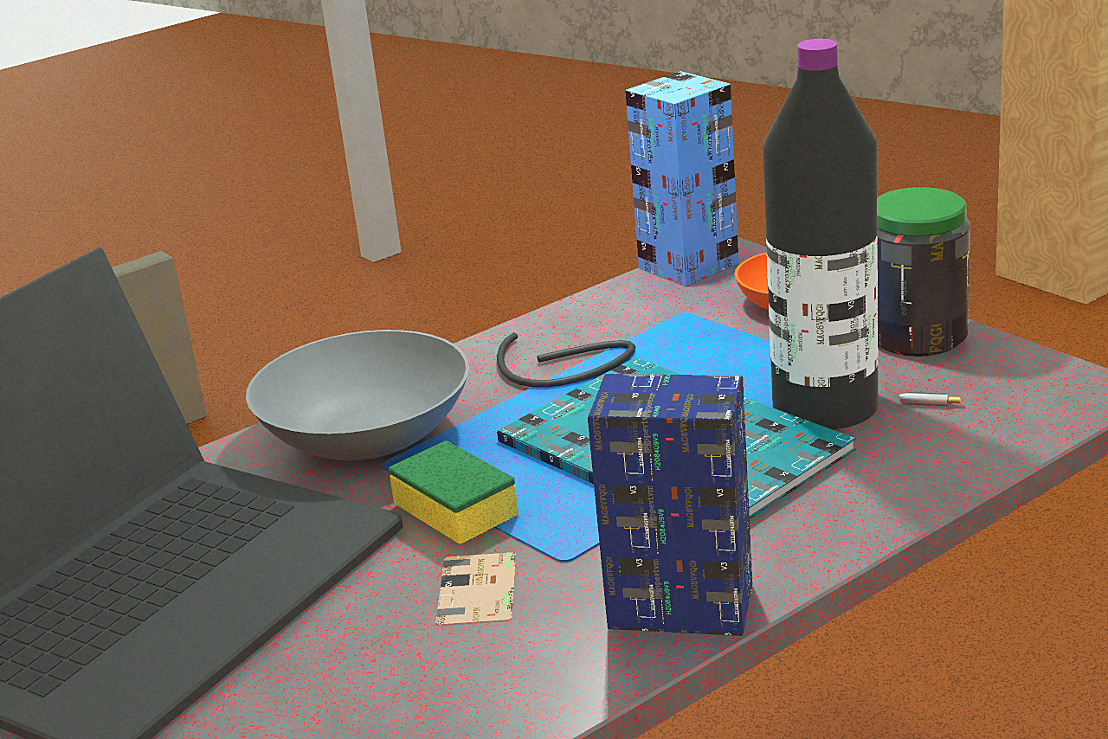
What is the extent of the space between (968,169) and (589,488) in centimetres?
285.7

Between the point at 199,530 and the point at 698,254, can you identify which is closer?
the point at 199,530

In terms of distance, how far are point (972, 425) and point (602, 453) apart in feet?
1.34

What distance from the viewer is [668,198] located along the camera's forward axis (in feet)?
5.31

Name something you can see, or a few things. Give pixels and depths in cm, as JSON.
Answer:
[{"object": "card", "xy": [476, 588], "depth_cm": 120.6}, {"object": "plug", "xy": [928, 399], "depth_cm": 138.2}]

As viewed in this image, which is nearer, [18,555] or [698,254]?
[18,555]

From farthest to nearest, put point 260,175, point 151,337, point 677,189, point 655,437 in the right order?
1. point 260,175
2. point 151,337
3. point 677,189
4. point 655,437

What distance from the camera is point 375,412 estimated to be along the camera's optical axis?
4.779 feet

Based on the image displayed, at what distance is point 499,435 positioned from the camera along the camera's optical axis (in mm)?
1392

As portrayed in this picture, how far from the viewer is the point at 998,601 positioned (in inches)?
94.78

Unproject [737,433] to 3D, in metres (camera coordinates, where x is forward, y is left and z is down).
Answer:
(1.083, -0.120, 0.042)

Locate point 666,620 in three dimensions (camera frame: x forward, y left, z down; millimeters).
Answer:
(1134, -77, 171)

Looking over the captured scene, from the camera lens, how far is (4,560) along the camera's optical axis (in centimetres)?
124.0

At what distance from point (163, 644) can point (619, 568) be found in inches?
12.78

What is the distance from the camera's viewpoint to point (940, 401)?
137.9cm

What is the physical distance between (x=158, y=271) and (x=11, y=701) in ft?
6.42

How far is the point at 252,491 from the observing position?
134.1 cm

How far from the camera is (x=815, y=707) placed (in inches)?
87.97
